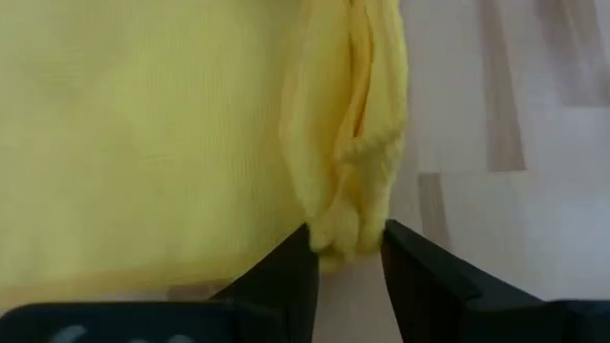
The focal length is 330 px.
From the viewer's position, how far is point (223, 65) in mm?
131

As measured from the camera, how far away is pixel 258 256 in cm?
11.6

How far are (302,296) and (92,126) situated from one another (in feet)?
0.34

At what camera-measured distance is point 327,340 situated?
0.11 m

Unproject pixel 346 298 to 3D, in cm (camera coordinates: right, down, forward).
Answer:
(1.5, 4.4, 11.5)

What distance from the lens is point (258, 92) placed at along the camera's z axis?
0.13m

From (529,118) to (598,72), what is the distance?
4.2 cm

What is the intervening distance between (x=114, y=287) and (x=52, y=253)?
2.4cm

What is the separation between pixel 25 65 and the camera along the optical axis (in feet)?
0.42

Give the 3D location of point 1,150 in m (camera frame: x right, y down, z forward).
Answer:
(-0.107, -0.007, 0.121)

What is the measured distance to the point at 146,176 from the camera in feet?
0.40

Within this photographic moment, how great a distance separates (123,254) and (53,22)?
9.5 centimetres

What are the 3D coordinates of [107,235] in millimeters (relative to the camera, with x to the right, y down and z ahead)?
(-68, 22, 116)

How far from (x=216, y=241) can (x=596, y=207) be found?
0.15 meters

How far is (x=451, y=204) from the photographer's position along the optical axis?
0.405ft

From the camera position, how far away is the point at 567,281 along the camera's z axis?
11.8cm

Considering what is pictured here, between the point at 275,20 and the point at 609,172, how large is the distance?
149 millimetres

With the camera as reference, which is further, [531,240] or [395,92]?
[531,240]

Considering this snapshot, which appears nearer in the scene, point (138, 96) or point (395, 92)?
point (395, 92)

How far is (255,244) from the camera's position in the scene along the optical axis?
0.12 m

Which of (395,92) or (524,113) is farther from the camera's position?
(524,113)
